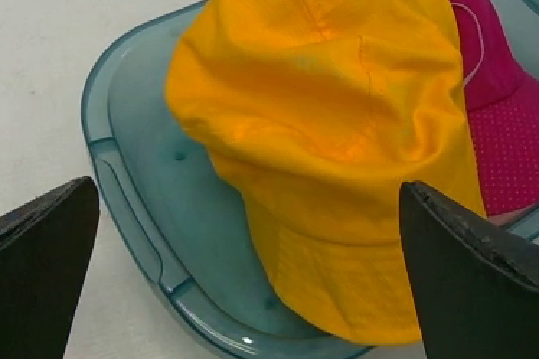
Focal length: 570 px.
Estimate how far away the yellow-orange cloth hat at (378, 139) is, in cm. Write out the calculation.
Real size ≈ 14.0 cm
Edges: (213, 164), (467, 127)
Size in pixels = √((467 - 213)² + (164 - 127)²) = 257 px
Distance from the camera = focal length × real size / size in pixels = 570 × 14.0 / 257 = 31.1 cm
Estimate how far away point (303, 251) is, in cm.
29.9
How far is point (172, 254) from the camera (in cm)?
29.9
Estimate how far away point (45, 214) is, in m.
0.12
